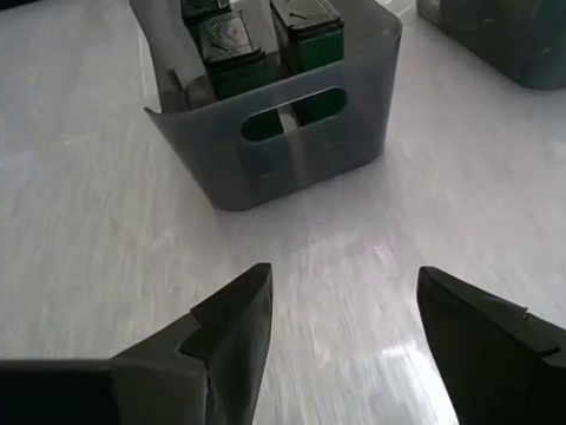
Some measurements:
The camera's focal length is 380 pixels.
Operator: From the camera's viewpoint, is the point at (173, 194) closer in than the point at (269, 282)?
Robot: no
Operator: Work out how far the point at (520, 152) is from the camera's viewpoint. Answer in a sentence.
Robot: The depth is 23.1 cm.
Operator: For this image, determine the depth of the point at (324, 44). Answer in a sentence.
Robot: It's about 20.7 cm away.
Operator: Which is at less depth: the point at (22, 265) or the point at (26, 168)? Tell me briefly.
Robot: Closer: the point at (22, 265)
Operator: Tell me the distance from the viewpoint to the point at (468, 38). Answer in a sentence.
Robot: The point at (468, 38) sits about 30.5 cm away.
